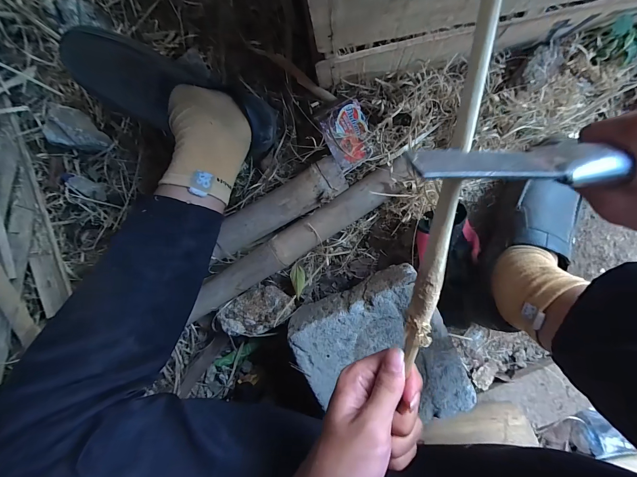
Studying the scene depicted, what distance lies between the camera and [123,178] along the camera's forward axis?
454mm

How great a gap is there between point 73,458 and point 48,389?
0.067 metres

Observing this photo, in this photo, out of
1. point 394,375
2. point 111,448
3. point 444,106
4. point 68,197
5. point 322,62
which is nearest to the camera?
point 394,375

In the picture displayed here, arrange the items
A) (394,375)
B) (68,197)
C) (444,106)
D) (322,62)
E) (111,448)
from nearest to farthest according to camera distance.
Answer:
(394,375) → (111,448) → (322,62) → (444,106) → (68,197)

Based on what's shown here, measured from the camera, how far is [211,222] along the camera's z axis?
1.197 ft

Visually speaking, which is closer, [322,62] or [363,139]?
[322,62]

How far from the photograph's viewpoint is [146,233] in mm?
326

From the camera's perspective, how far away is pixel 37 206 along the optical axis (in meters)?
0.443

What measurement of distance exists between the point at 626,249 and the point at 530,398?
0.871 feet

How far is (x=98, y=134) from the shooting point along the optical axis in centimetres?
45.8

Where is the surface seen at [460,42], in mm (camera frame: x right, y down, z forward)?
(175, -242, 363)

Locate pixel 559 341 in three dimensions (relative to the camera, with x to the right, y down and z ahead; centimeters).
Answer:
(22.3, 9.6, 27.2)

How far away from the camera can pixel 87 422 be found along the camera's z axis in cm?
27.4

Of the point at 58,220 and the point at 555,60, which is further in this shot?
the point at 58,220

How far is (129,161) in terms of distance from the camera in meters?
0.462

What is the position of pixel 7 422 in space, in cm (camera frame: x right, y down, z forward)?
(-27.4, 16.3, 26.0)

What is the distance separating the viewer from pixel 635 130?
185 mm

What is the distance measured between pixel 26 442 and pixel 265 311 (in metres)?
0.267

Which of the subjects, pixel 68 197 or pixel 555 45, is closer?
pixel 555 45

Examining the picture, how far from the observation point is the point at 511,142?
398mm

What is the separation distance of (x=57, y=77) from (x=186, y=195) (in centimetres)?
34.3

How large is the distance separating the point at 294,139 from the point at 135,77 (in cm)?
22.1

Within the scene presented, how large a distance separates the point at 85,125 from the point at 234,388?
48.6 cm
